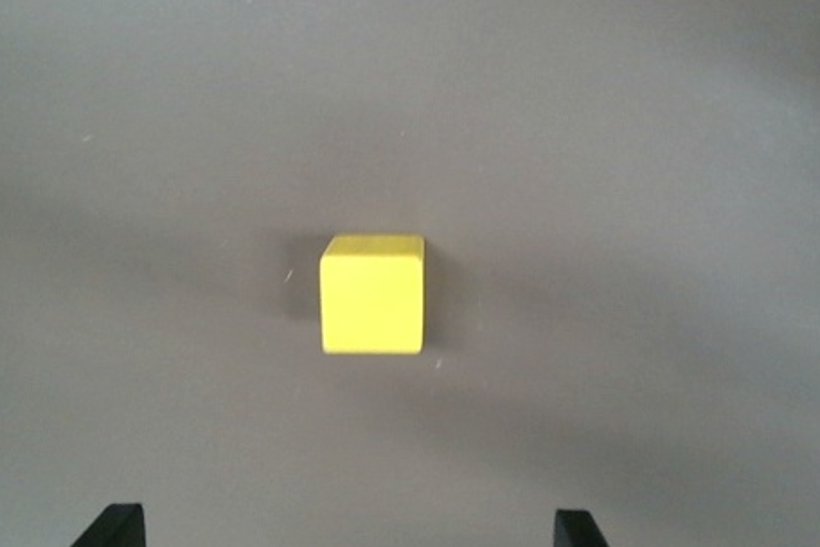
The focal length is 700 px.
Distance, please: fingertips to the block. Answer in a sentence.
From the end effector fingertips to the block it is 0.178 metres.

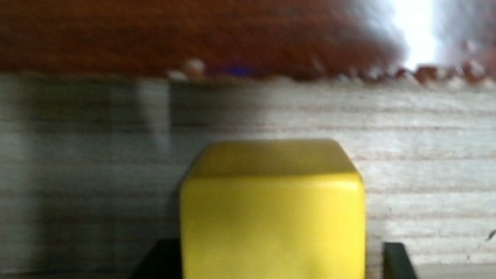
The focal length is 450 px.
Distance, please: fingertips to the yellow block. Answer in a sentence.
From the end effector fingertips to the yellow block it is 0.049 metres.

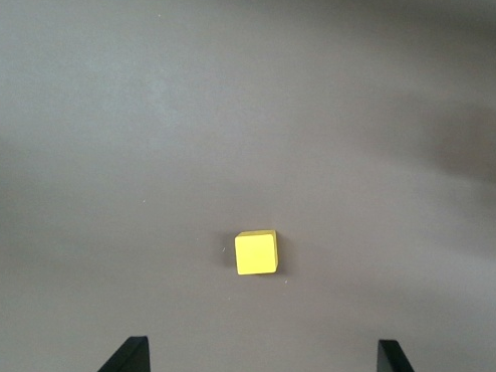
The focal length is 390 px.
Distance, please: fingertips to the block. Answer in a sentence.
From the end effector fingertips to the block it is 0.332 metres.

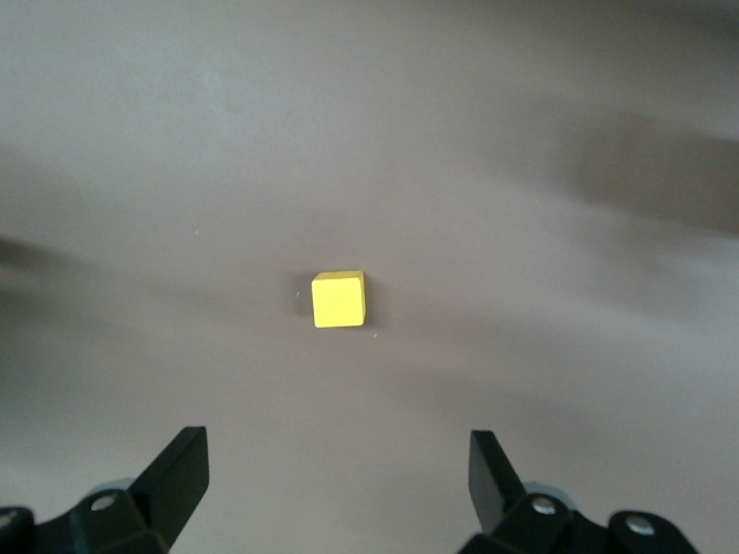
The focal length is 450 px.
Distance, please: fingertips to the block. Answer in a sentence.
From the end effector fingertips to the block it is 0.288 metres.

